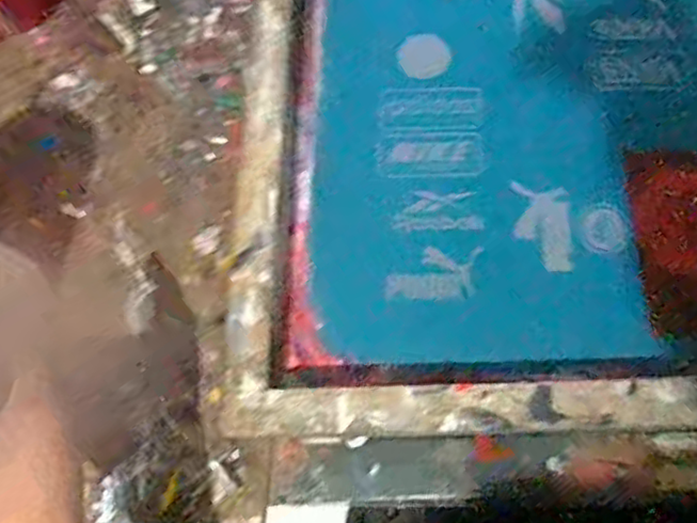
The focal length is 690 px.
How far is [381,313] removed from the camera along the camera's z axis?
0.510m

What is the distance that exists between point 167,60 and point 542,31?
317mm

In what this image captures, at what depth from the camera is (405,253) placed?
521 mm

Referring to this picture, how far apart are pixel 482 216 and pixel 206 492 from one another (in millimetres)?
268

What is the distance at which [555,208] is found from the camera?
0.508 metres

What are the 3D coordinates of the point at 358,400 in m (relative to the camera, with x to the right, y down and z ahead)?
(0.009, 0.087, 0.452)

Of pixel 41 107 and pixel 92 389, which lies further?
pixel 41 107

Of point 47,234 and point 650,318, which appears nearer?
point 650,318

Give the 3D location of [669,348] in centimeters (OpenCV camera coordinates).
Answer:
(23.4, 6.4, 47.9)

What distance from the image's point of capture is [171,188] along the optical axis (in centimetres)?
55.9

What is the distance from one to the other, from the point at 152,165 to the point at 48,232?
87 millimetres

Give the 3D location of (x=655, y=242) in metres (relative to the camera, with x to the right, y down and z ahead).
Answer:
(0.237, -0.014, 0.500)

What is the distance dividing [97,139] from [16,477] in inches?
11.54

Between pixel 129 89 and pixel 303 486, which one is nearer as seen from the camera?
pixel 303 486

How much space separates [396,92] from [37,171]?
0.285m

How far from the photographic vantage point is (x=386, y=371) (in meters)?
0.495

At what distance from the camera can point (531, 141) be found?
52.9cm

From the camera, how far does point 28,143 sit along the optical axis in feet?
1.913

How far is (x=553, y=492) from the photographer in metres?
0.467

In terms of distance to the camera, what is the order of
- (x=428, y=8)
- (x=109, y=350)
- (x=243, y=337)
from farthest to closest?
1. (x=428, y=8)
2. (x=109, y=350)
3. (x=243, y=337)

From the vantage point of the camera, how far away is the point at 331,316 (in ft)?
1.682

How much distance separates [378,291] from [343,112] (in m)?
0.152

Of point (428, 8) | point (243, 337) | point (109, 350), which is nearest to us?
point (243, 337)
